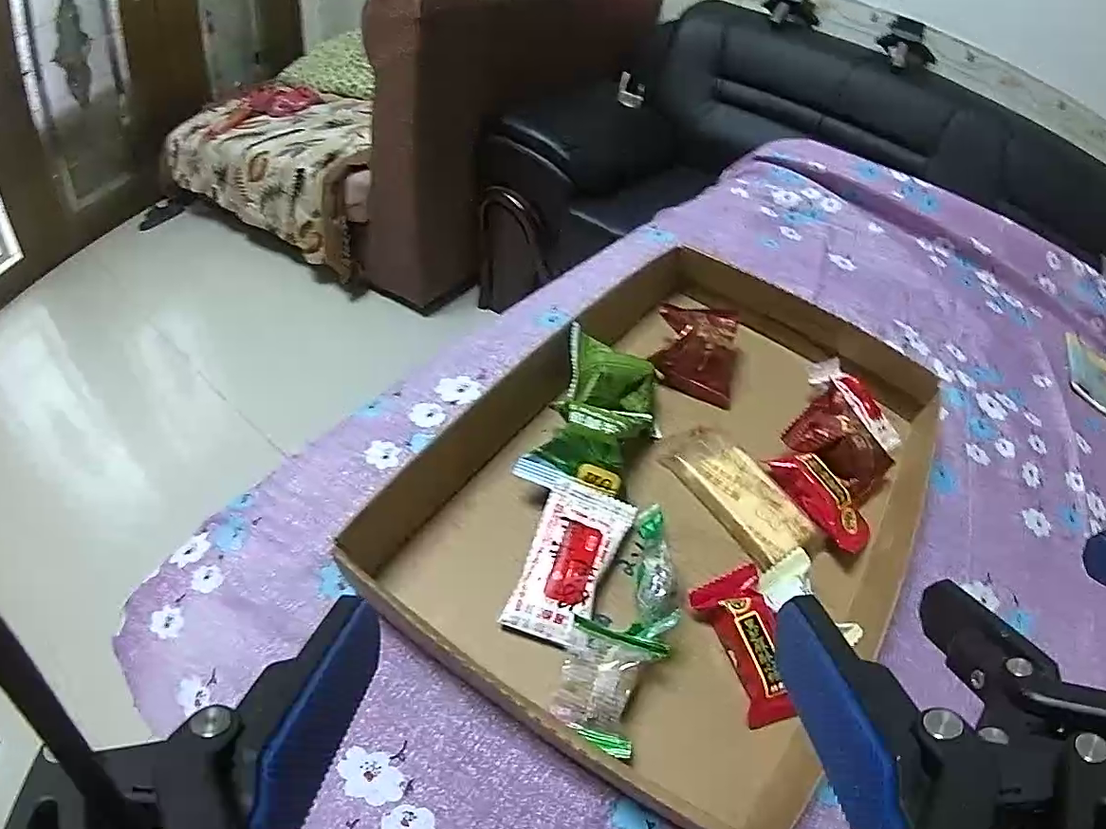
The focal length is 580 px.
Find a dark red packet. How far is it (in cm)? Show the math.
Pixel: (700, 348)
Endpoints: (662, 345), (738, 362)
Size in the image = √((738 − 662)² + (362 − 345)²) = 78 px
Actual size ≈ 4.5 cm
Depth = focal length × actual size ÷ size in the image = 580 × 4.5 ÷ 78 = 33.5 cm
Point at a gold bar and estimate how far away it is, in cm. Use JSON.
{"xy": [747, 500], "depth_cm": 27.6}
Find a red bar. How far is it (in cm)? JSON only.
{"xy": [747, 642], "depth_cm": 22.3}
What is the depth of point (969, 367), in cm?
39.6
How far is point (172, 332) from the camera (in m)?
1.51
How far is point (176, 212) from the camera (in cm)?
198.7
